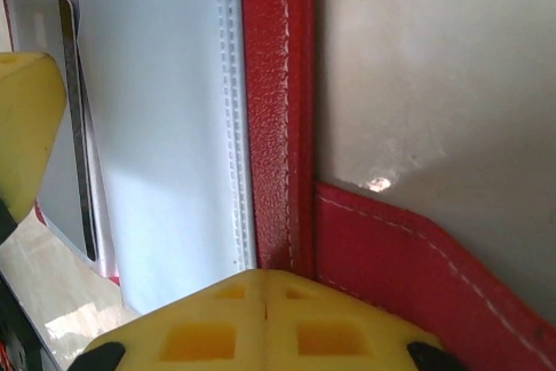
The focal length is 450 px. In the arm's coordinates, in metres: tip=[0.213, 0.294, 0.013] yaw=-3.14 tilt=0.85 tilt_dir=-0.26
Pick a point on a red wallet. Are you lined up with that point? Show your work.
Red wallet: pixel (378, 252)
Spot straight below the gripper: (282, 284)
Offset right in the picture ≈ 0.025 m
Offset up in the picture ≈ 0.020 m
Picture right, in the arm's axes = (cos(yaw), sin(yaw)) = (cos(-3.14), sin(-3.14)) = (-1.000, -0.002)
Picture up, in the arm's axes = (-sin(yaw), cos(yaw)) = (0.002, -1.000)
Move = offset right · picture right + offset up · picture up = 0.025 · (-1.000, -0.002) + 0.020 · (0.002, -1.000) = (-0.025, -0.020) m
Target = tip + move = (0.213, 0.294) + (-0.025, -0.020) = (0.188, 0.274) m
Length of the move = √((-0.025)² + (-0.020)²) = 0.032 m
Lined up (within 0.02 m)? 0.032 ≥ 0.02, so no
